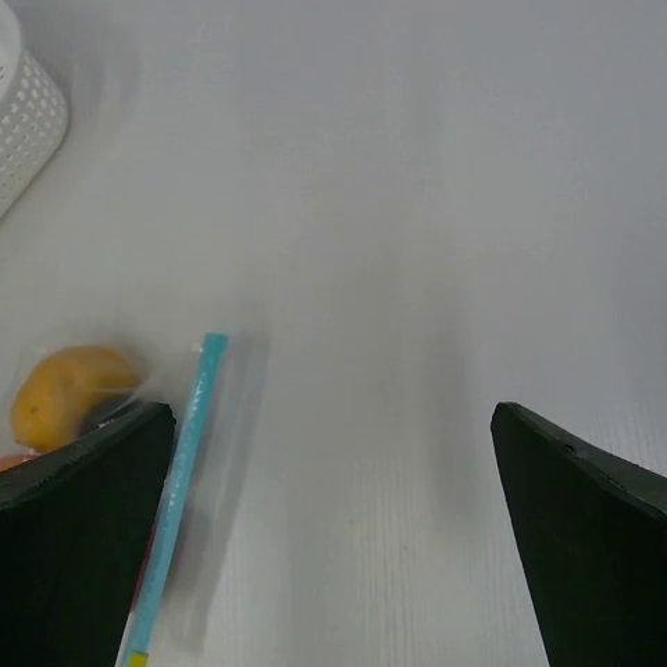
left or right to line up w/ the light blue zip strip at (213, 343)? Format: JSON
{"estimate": "left"}
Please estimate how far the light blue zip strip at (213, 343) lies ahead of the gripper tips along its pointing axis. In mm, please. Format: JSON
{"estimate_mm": 161}
